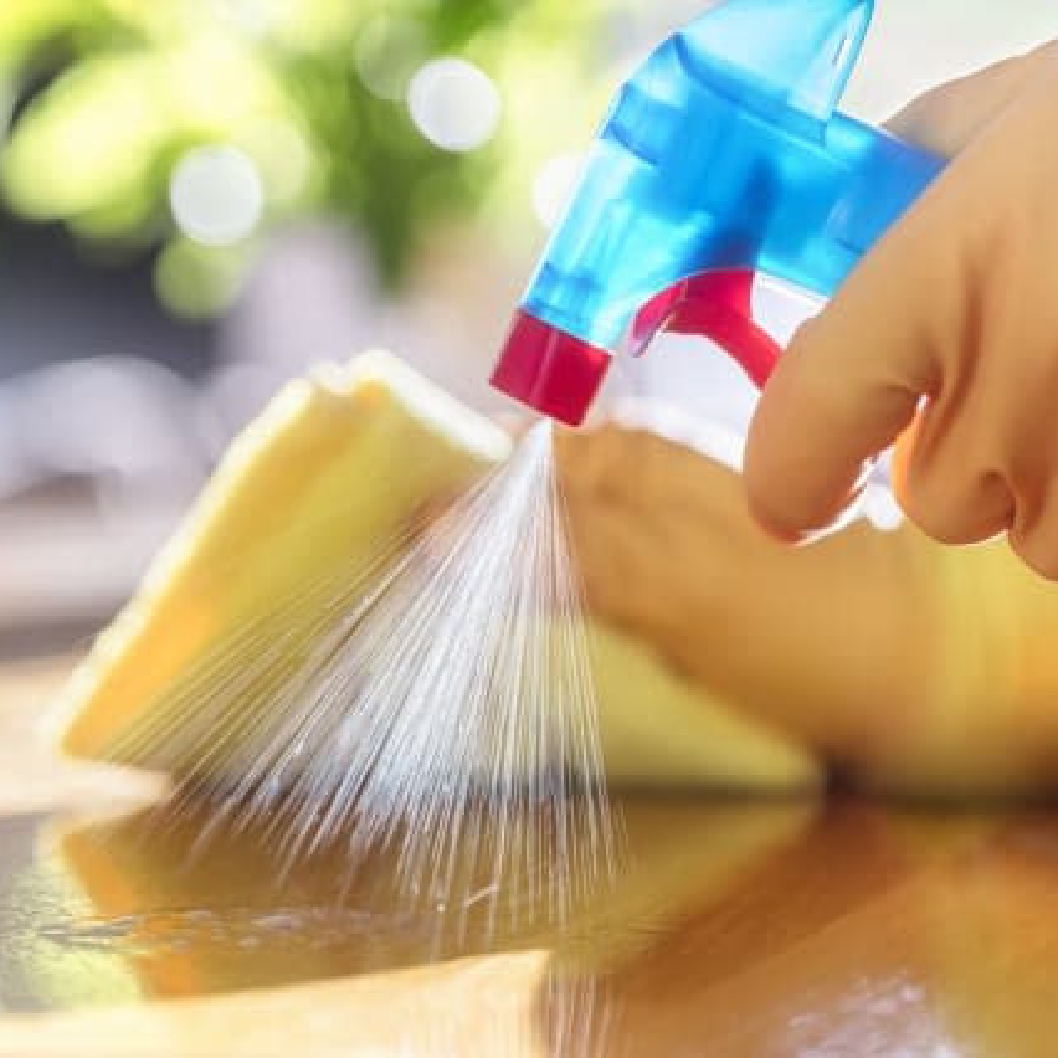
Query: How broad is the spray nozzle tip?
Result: roughly 0.019 m
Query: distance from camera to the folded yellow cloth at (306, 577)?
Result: roughly 0.691 m
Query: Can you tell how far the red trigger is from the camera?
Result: roughly 0.599 m
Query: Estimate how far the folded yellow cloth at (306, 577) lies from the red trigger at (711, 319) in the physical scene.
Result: roughly 0.129 m
